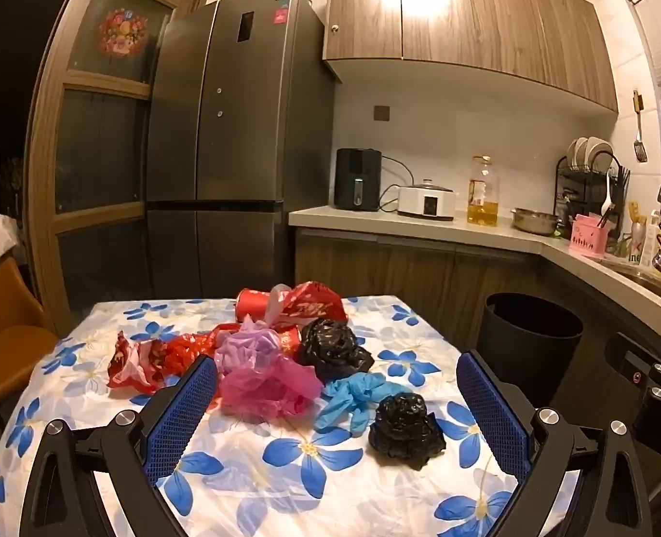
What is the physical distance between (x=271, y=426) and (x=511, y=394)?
0.934ft

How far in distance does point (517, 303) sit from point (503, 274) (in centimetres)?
46.0

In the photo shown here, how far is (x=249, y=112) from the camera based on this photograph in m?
0.92

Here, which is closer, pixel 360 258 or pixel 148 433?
pixel 148 433

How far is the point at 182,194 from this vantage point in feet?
3.56

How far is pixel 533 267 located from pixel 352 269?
2.340ft

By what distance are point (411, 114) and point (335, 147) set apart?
461 millimetres

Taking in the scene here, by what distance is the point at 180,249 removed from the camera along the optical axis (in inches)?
45.39

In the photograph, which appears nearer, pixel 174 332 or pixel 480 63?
pixel 174 332

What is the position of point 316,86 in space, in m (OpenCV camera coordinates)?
(-0.068, -0.837, 1.163)

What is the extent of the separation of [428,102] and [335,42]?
1.972ft

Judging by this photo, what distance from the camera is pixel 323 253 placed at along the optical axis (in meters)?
1.13

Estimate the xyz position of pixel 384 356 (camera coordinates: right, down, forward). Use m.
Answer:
(0.086, 0.141, 0.449)

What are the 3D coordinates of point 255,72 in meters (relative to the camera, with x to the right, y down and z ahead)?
(-0.278, -0.717, 0.876)

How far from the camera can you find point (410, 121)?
4.614 feet

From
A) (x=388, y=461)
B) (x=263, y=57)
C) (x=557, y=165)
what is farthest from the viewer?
(x=557, y=165)

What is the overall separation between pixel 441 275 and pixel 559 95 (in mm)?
1128

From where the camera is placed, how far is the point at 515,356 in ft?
1.34

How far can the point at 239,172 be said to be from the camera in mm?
991

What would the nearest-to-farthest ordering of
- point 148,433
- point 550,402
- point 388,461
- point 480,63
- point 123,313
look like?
point 148,433, point 388,461, point 550,402, point 123,313, point 480,63

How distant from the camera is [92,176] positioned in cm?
92.0

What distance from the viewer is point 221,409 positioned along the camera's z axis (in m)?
0.31

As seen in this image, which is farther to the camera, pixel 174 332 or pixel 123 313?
pixel 123 313
